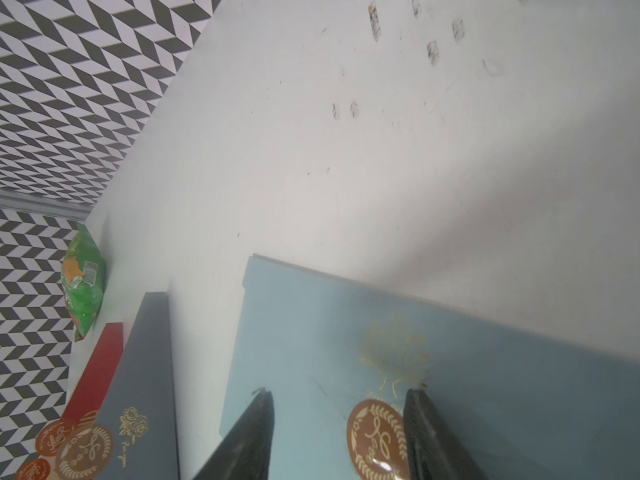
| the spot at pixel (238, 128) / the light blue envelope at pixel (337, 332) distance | 169mm |
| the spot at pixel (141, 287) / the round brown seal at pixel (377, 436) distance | 328mm |
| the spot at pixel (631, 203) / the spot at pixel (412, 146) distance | 64mm |
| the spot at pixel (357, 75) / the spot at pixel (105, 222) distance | 569mm |
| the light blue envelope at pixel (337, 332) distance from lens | 117mm |
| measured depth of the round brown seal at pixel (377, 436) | 94mm |
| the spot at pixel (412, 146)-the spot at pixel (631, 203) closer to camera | The spot at pixel (631, 203) |
